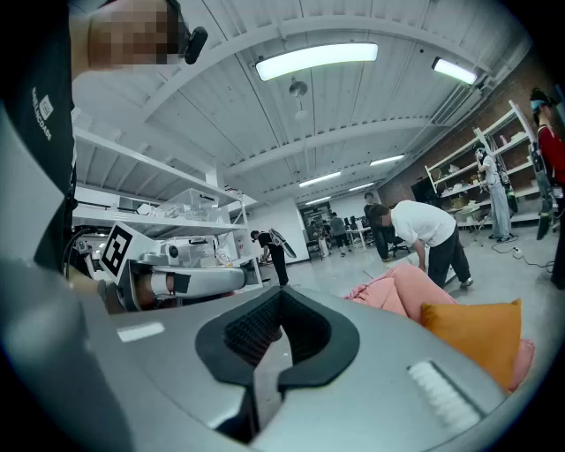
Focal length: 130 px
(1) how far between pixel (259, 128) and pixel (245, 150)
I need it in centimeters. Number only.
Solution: 57.8
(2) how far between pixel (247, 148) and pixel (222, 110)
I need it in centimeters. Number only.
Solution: 93.3
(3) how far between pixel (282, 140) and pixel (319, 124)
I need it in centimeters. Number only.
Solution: 76.1
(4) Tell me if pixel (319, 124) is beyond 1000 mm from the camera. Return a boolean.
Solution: True
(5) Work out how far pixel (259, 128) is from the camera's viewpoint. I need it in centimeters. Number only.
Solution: 194.3
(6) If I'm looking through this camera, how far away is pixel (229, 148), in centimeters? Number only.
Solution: 220.2
